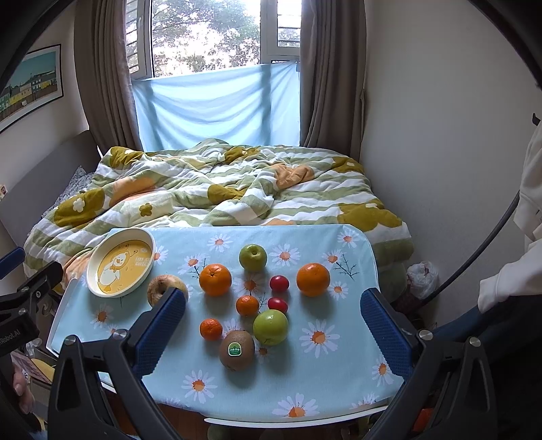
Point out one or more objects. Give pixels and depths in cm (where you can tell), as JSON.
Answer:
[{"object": "blue daisy cloth", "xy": [339, 355], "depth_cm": 27.0}, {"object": "sticker", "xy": [236, 350], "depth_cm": 25.2}, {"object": "wrinkled brown apple", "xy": [163, 288]}]

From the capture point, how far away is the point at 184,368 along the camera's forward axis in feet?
0.83

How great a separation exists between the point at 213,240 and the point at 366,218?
47.8 cm

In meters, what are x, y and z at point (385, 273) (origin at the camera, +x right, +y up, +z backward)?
(0.390, -0.142, -0.627)

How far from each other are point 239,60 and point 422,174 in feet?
4.54

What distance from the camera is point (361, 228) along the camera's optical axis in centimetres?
61.7

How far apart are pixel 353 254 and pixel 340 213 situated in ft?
1.07

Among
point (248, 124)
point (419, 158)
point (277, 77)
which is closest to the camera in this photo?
point (419, 158)

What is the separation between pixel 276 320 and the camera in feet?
0.90

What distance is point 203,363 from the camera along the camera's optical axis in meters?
0.26

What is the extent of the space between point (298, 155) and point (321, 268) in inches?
40.15

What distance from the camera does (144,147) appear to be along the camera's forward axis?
55.19 inches

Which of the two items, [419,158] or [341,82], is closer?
[419,158]

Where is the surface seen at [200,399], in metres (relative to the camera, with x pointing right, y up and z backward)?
(-0.103, -0.244, -0.216)

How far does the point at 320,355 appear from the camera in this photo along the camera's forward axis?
273 mm

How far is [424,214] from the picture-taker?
0.71m

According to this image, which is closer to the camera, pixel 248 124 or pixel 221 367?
pixel 221 367

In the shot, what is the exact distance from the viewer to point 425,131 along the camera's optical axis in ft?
2.03
